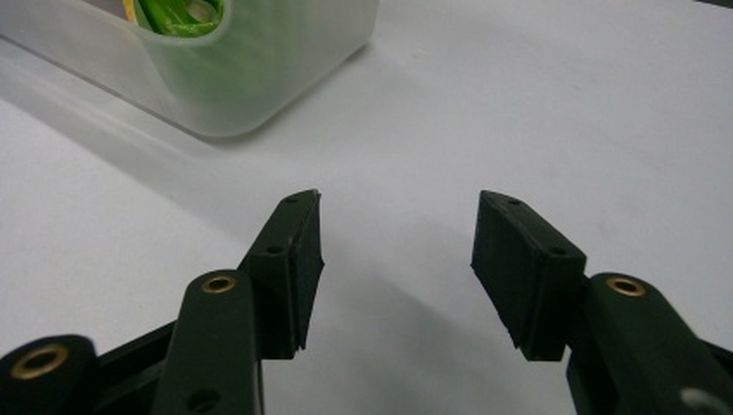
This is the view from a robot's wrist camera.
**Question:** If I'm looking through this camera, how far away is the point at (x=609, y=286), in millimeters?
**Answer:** 66 millimeters from the camera.

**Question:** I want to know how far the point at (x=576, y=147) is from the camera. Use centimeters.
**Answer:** That's 18 centimeters.

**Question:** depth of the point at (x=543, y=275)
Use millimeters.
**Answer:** It's 70 millimeters away.

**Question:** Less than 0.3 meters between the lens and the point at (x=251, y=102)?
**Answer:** yes

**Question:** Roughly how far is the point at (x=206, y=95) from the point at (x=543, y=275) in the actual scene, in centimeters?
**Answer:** About 13 centimeters, straight-line.

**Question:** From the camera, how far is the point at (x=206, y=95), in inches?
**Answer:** 6 inches from the camera.

